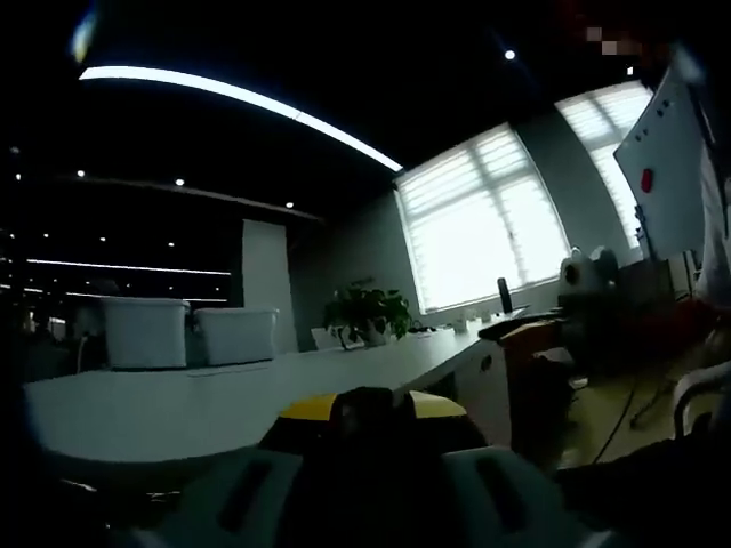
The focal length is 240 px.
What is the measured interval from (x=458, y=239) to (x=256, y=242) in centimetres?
275.2

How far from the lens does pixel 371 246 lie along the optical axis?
3.315 metres

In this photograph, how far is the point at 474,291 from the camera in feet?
7.723

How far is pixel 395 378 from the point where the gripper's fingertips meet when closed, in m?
0.208

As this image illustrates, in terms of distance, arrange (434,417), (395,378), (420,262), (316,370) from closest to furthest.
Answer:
(434,417), (395,378), (316,370), (420,262)

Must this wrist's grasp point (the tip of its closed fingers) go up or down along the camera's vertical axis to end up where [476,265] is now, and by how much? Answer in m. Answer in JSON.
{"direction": "up", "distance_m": 0.181}

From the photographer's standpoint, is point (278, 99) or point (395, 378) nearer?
point (395, 378)

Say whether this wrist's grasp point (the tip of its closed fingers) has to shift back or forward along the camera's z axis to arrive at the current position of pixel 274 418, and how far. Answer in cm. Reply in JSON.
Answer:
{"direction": "forward", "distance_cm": 6.9}

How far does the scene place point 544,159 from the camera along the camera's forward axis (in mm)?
1798

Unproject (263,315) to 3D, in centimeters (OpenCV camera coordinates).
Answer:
(-50.0, 17.2, 100.4)

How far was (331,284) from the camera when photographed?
12.551 ft

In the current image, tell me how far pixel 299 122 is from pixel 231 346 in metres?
1.865

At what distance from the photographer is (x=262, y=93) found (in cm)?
130.3

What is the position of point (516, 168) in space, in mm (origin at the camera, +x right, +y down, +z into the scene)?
(1538, -1172, 2037)

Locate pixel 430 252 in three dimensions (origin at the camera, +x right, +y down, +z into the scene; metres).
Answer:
(0.666, -0.293, 2.750)

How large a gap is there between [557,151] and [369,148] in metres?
2.048

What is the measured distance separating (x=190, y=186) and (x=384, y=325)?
2954 millimetres

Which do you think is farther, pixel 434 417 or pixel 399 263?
pixel 399 263

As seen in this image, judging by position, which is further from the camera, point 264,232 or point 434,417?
point 264,232

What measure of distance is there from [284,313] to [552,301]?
3283 millimetres

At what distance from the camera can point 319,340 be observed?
5.476 feet

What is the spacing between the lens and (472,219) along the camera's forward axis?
240.3 centimetres

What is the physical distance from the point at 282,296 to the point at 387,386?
3.311 meters

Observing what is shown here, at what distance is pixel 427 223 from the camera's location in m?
2.786

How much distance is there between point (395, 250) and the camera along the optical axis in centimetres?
302.7

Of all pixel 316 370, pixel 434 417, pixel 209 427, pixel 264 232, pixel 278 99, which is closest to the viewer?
pixel 434 417

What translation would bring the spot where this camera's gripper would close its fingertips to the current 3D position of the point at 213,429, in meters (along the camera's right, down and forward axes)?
(-0.143, 0.087, 0.024)
